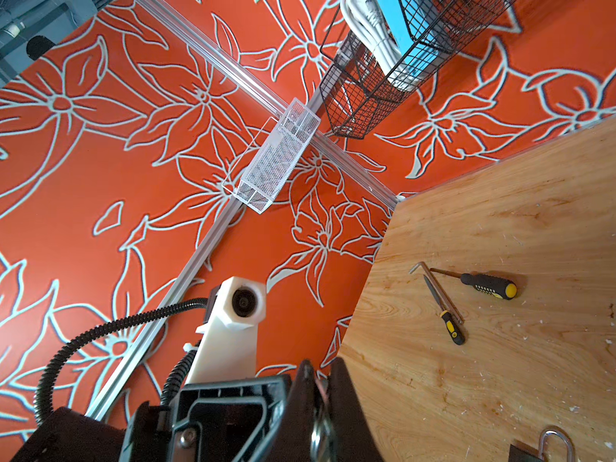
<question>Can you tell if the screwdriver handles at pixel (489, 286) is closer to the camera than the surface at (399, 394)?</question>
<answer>Yes</answer>
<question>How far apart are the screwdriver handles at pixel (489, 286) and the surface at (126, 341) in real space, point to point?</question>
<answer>711mm</answer>
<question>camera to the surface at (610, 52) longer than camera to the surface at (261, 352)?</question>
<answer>No</answer>
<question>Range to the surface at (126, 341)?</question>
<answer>588mm</answer>
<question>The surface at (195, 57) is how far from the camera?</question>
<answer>737mm</answer>
